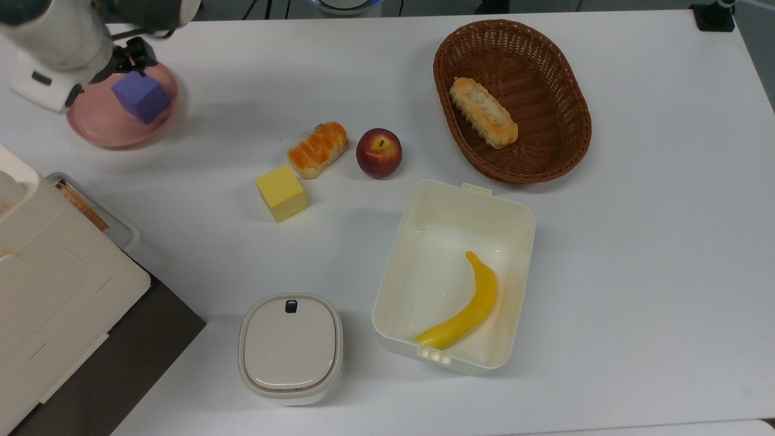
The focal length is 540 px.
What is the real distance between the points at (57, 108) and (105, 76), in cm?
9.2
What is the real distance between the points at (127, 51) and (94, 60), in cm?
11.7
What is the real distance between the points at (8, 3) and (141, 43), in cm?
26.2
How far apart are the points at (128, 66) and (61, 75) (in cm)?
15.4
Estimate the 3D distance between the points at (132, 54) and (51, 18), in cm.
24.9
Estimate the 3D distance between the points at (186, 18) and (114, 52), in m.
0.172
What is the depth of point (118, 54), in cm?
72.0
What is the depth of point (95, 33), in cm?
60.3
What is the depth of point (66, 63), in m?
0.599
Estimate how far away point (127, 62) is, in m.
0.766
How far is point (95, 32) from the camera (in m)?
0.604
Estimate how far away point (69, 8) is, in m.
0.521
